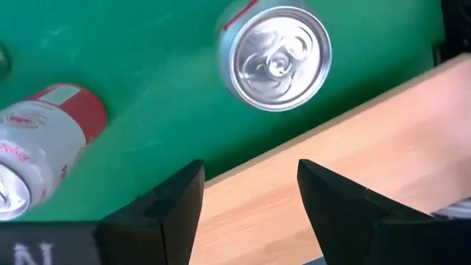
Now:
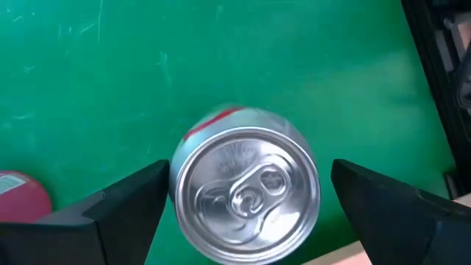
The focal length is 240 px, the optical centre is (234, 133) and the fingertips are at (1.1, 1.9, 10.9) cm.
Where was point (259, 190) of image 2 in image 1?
[287, 55]
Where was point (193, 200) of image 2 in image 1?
[242, 70]
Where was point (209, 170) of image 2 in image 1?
[250, 46]
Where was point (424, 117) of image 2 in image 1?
out of view
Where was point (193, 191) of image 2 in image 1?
[241, 63]
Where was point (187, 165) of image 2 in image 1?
[235, 44]
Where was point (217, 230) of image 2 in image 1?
[261, 89]
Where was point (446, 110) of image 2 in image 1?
out of view
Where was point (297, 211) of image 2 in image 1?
[316, 63]
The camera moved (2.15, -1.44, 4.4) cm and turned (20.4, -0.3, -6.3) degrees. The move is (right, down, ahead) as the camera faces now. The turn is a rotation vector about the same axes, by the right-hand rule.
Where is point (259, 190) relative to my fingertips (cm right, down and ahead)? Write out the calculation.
Same point in image 1: (287, 55)
Lens distortion: small
Without the rotation = (287, 55) rotated by (-20.4, 0.3, 6.3) degrees = (289, 149)
Shift in y = 149 - 190 = -41 px
Pixels from centre = 149 - 133 = 16 px
Depth = (focal length * move down - pixels from centre * move ahead) / shift = (240 * (-1.44) - 16 * 4.4) / (-41) = (-345.6 - 70.4) / (-41) = -416 / (-41) = 10.1 cm
Right of the camera = (x - centre x) * depth / focal length = (259 - 234) * 10.1 / 240 = 1.1 cm
Down from the camera = (y - centre y) * depth / focal length = (190 - 133) * 10.1 / 240 = 2.4 cm
Offset = (right, down, depth) - fingertips = (1.1, 2.4, 10.1) - (1.1, 1.9, 10.9) = (0.0, 0.5, -0.8) cm
Would the fingertips close on that exact spot? yes
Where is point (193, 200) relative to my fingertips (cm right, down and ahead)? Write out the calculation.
Same point in image 1: (242, 70)
Lens distortion: small
Without the rotation = (242, 70) rotated by (-20.4, 0.3, 6.3) degrees = (245, 158)
Shift in x = 245 - 193 = 52 px
Pixels from centre = 245 - 234 = 11 px
Depth = (focal length * move right - pixels from centre * move ahead) / shift = (240 * 2.15 - 11 * 4.4) / 52 = (516 - 48.4) / 52 = 467.6 / 52 = 9.0 cm
Right of the camera = (x - centre x) * depth / focal length = (193 - 234) * 9.0 / 240 = -1.5 cm
Down from the camera = (y - centre y) * depth / focal length = (200 - 133) * 9.0 / 240 = 2.5 cm
Offset = (right, down, depth) - fingertips = (-1.5, 2.5, 9.0) - (1.1, 1.9, 10.9) = (-2.6, 0.6, -1.9) cm
Would the fingertips close on that exact spot? maybe
